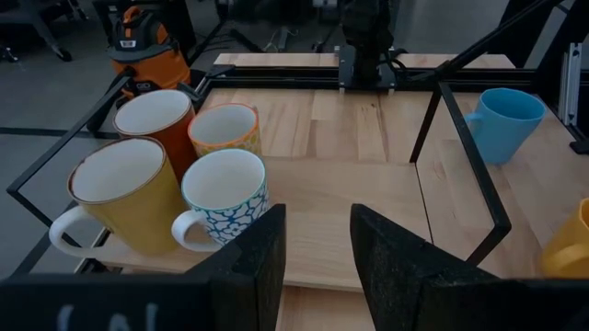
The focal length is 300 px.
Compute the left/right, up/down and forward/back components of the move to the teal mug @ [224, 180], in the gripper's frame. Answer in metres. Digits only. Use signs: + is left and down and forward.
0.083, 0.057, 0.179
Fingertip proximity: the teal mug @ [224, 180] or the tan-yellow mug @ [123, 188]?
teal mug
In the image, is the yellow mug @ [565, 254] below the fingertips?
yes
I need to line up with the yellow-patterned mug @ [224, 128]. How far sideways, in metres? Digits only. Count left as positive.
0.099
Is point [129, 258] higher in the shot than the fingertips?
no
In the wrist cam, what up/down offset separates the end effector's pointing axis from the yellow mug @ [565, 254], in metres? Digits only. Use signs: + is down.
0.135
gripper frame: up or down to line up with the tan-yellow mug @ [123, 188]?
down
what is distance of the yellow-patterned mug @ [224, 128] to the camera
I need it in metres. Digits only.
0.361
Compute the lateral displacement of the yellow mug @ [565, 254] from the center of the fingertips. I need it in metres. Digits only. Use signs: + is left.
-0.272
